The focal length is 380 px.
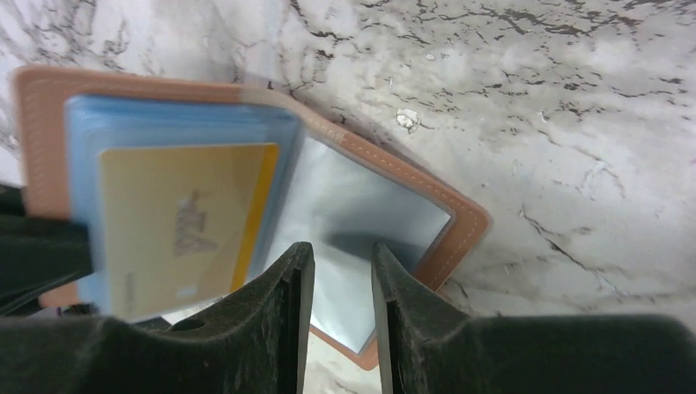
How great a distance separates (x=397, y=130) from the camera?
0.440ft

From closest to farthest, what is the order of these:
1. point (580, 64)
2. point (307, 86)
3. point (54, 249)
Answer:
point (580, 64) < point (54, 249) < point (307, 86)

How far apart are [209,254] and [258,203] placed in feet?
0.10

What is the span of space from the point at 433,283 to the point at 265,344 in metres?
0.09

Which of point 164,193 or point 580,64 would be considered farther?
point 164,193

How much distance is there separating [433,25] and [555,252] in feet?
0.26

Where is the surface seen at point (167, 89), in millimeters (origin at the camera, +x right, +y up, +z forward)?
(-54, 32, 115)

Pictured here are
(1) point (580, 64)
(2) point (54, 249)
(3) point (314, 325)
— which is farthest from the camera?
(3) point (314, 325)

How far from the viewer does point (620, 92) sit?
0.10 metres

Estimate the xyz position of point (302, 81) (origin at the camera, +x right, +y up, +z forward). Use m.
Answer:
(-0.017, 0.044, 0.148)

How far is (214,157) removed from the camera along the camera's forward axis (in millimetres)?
126

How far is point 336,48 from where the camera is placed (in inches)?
5.33

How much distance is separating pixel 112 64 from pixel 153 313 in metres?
0.14

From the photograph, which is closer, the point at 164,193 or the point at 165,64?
the point at 164,193

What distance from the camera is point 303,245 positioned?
14.1 cm

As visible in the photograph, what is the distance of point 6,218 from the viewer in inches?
4.50

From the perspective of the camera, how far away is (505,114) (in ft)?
0.37

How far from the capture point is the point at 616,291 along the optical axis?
0.374ft

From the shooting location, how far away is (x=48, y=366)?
3.1 centimetres

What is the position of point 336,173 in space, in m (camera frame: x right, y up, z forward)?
(-0.004, 0.009, 0.144)

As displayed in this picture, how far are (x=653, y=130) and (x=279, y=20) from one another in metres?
0.12

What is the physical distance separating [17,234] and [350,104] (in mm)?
112
